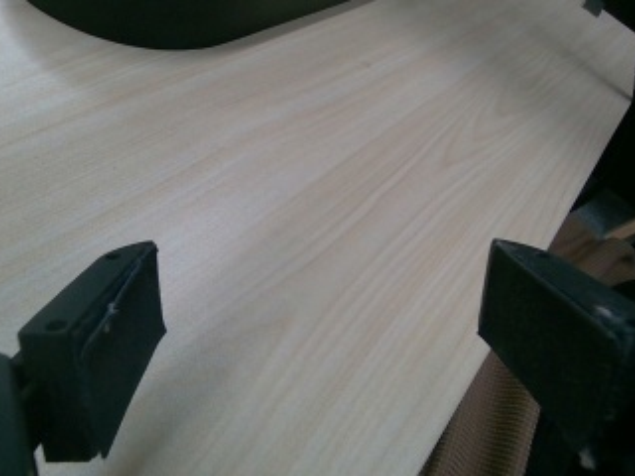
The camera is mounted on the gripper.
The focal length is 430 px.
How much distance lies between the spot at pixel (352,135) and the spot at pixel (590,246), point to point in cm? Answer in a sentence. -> The Euclidean distance from the spot at pixel (352,135) to the spot at pixel (590,246) measures 23.2 centimetres.
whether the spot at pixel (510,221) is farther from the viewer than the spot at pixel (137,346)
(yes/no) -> Yes
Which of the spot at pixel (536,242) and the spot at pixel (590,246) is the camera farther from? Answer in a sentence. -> Of the spot at pixel (536,242) and the spot at pixel (590,246), the more remote from the camera is the spot at pixel (590,246).
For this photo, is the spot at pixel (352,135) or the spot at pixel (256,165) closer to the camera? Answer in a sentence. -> Looking at the spot at pixel (352,135) and the spot at pixel (256,165), the camera sits closer to the spot at pixel (256,165).
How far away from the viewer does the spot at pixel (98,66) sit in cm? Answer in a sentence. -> Along the camera's viewing axis, the spot at pixel (98,66) is 19.0 centimetres out.
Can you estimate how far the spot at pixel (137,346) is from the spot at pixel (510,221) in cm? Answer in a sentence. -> distance from the spot at pixel (510,221) to the spot at pixel (137,346) is roughly 21.7 centimetres
